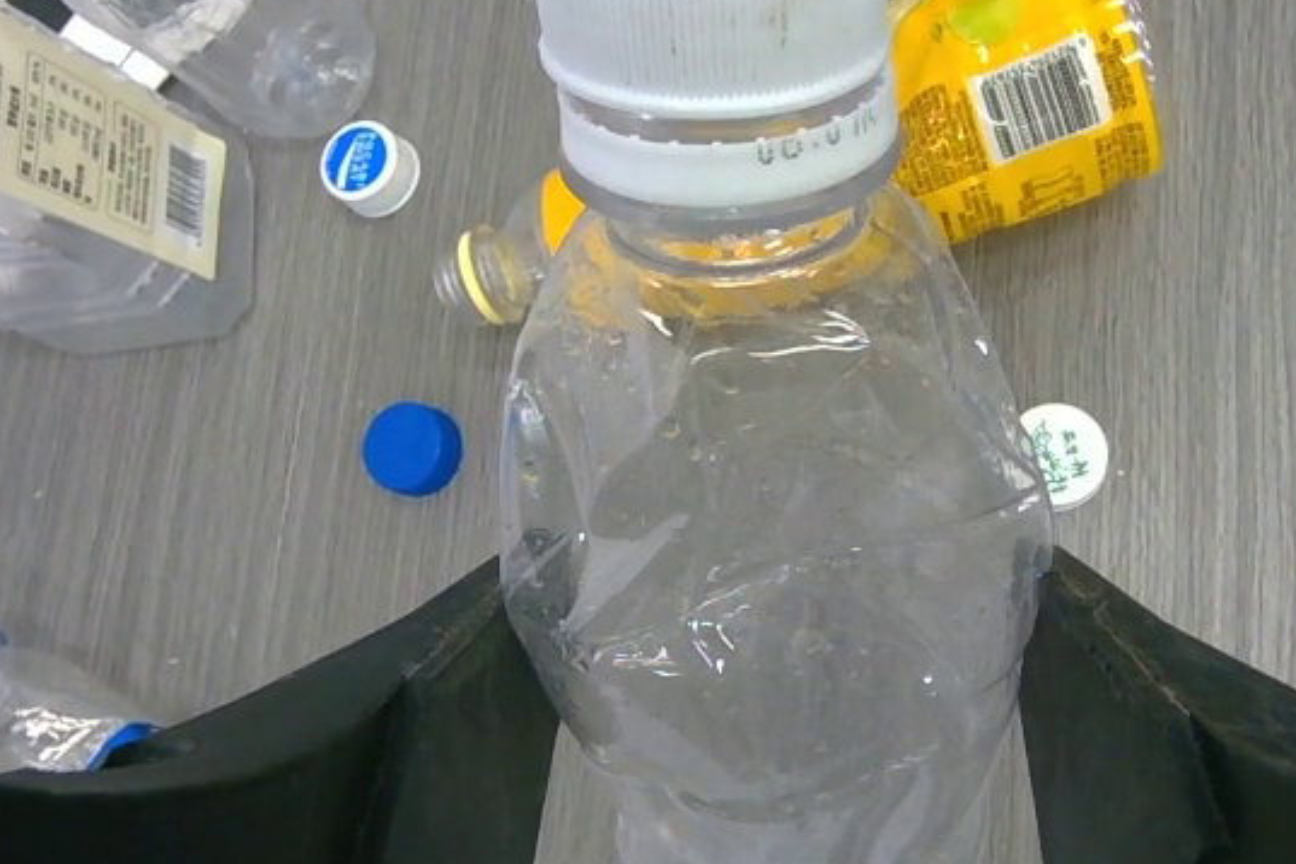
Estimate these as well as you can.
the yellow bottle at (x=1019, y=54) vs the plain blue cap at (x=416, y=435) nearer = The yellow bottle
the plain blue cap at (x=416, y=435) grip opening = 1.2 inches
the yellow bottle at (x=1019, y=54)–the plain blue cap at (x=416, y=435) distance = 8.5 inches
